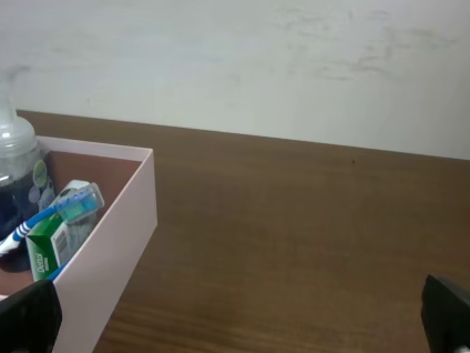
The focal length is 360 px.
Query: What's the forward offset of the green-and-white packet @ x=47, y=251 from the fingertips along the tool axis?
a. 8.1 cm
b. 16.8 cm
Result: b
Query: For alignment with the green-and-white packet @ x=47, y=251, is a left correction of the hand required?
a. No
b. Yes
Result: b
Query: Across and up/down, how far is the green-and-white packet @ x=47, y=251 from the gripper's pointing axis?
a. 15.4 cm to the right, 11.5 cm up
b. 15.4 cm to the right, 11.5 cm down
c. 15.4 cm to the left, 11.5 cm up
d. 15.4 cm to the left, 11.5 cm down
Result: d
